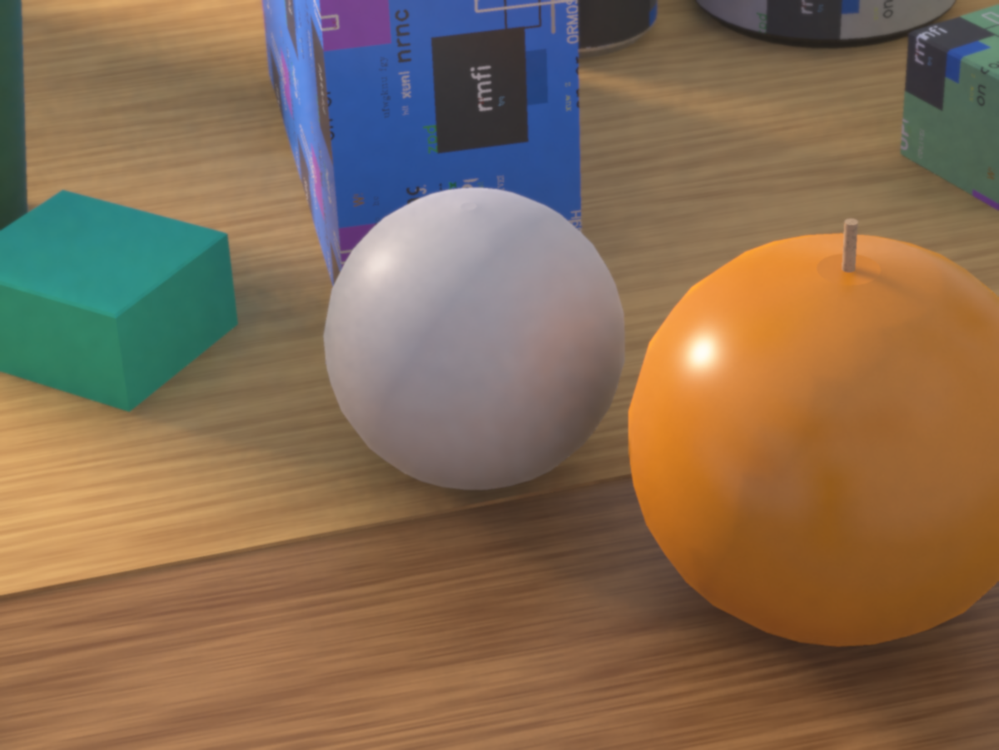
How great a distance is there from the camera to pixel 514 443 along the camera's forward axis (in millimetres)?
467

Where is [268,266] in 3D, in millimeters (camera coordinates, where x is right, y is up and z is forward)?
(-60, 28, 586)

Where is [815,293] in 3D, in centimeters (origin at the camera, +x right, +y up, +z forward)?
(5.9, 1.5, 41.9)

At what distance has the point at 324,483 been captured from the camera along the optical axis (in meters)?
0.50

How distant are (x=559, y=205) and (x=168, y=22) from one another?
0.22m

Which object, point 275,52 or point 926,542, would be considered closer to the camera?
point 926,542

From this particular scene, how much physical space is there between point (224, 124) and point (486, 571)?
0.751 feet

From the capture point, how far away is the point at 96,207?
0.56 m

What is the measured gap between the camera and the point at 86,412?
20.90 inches

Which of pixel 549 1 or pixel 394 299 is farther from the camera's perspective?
pixel 549 1

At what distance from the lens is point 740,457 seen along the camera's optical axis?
411 mm

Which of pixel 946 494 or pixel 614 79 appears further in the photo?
pixel 614 79

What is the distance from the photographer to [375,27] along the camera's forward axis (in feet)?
1.68

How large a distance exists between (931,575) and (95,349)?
0.690 ft

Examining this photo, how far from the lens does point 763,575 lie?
0.42m

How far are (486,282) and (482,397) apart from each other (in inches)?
0.93

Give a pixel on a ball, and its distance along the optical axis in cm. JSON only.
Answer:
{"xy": [474, 339], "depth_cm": 45.7}

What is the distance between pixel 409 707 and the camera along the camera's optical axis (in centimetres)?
44.0
